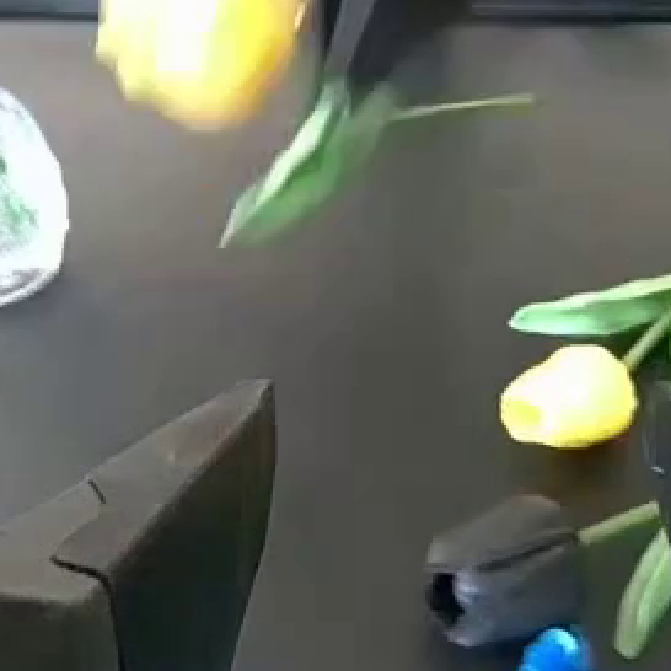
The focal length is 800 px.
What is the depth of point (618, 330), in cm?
31.0
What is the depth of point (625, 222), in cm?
37.0
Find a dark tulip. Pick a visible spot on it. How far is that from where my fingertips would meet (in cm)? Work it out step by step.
Where the fingertips would meet: pixel (472, 424), depth: about 11.0 cm
Dark tulip: pixel (505, 559), depth: about 20.6 cm
Ahead = object depth - fingertip depth = 20.6 - 11.0 = 9.6 cm
Right of the fingertips: about 1.8 cm
Down from the fingertips: about 5.2 cm
Distance = sqrt(ahead^2 + right^2 + down^2) = sqrt(9.6^2 + 1.8^2 + 5.2^2) = 11.1 cm
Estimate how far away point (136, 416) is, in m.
0.29
